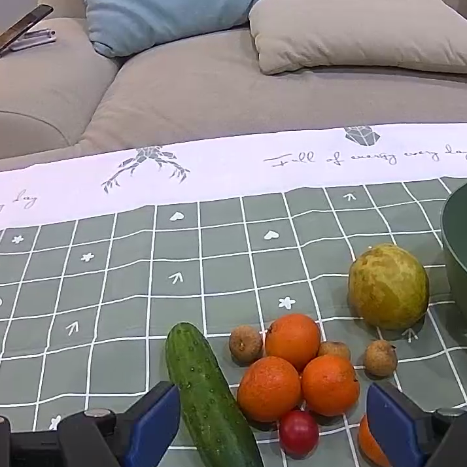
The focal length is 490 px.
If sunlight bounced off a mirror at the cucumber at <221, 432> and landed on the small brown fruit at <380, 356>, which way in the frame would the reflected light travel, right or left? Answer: Right
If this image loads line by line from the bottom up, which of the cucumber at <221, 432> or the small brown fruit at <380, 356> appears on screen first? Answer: The cucumber
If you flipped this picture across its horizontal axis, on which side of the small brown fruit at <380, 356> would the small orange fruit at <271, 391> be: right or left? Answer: Left
